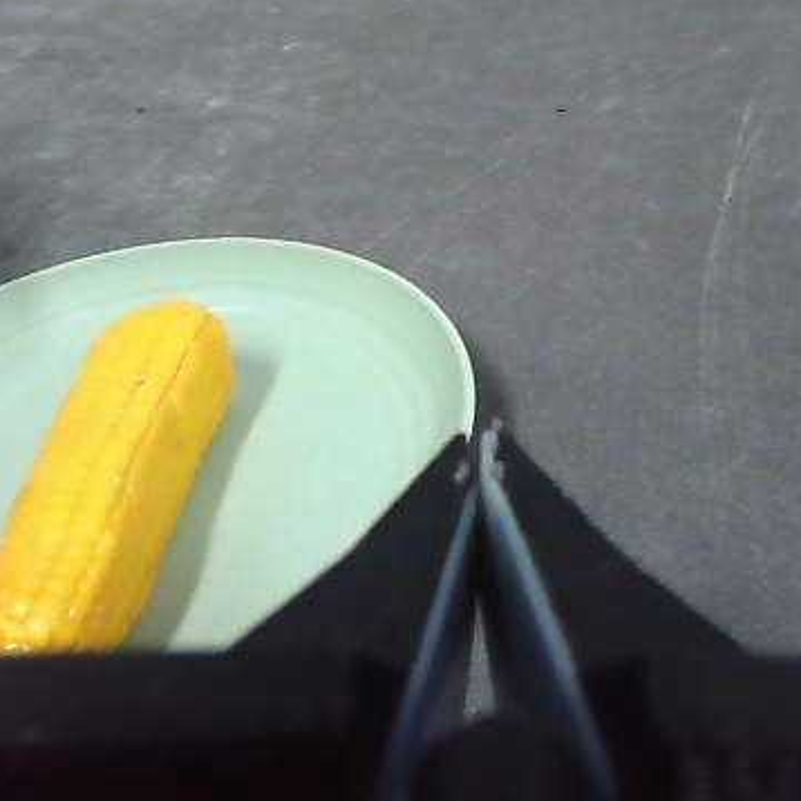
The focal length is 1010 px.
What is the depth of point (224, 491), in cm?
29.8
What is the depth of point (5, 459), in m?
0.31
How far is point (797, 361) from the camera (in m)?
0.34
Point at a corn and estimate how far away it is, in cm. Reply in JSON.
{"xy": [68, 580], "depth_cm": 23.2}
